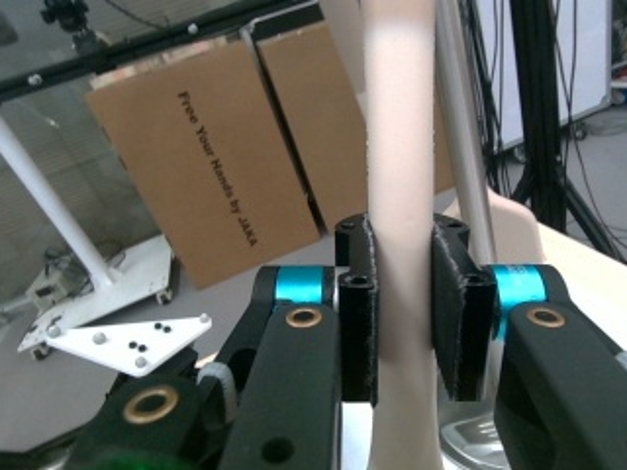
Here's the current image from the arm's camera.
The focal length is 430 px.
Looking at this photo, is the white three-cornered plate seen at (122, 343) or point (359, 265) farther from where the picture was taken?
the white three-cornered plate seen at (122, 343)
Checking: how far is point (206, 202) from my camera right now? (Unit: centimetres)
184 cm
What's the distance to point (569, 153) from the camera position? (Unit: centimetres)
195 cm
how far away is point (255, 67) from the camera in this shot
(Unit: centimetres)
167 cm
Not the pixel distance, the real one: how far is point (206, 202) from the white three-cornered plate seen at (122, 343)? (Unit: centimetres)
161 cm
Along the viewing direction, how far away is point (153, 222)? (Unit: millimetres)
2631 mm
